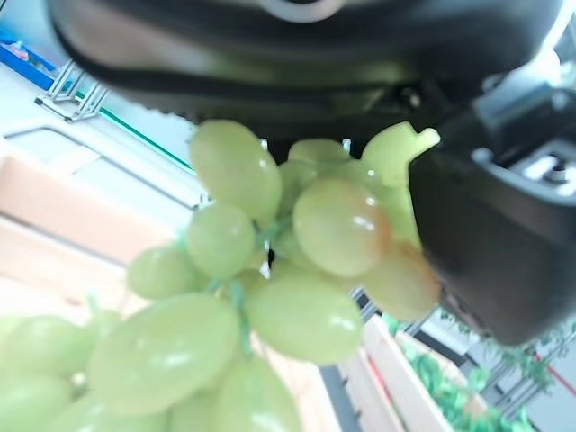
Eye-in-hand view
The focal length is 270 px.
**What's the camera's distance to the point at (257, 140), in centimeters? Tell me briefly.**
In camera coordinates, the point at (257, 140) has a depth of 7.2 centimeters.

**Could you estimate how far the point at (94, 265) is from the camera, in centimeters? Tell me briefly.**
Relative to the camera, the point at (94, 265) sits at a depth of 31.0 centimeters.

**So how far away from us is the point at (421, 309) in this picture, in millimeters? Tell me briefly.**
In this image, the depth of the point at (421, 309) is roughly 90 millimeters.

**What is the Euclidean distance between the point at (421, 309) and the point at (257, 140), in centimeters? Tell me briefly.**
The straight-line distance between the point at (421, 309) and the point at (257, 140) is 7.4 centimeters.

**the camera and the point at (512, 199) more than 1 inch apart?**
yes

